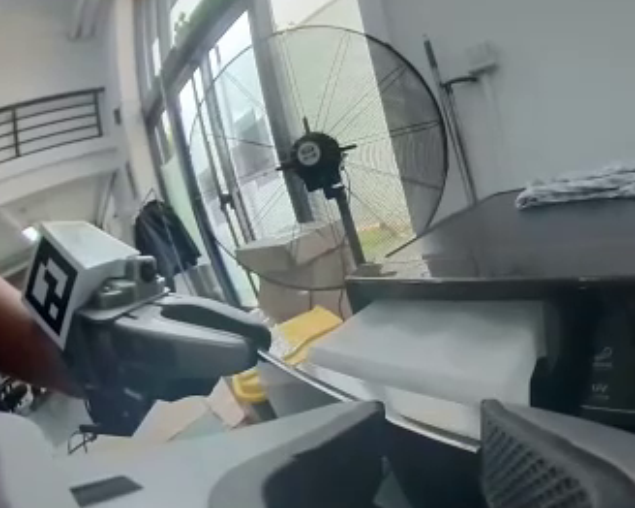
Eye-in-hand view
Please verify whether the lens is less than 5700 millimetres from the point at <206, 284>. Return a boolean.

true

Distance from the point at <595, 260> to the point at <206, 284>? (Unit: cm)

392.6 centimetres

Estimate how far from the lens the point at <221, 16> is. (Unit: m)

2.020 metres

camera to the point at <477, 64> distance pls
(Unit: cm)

70.6 centimetres

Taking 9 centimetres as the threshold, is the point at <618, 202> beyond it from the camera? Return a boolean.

true

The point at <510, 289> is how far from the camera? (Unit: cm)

16.2 centimetres

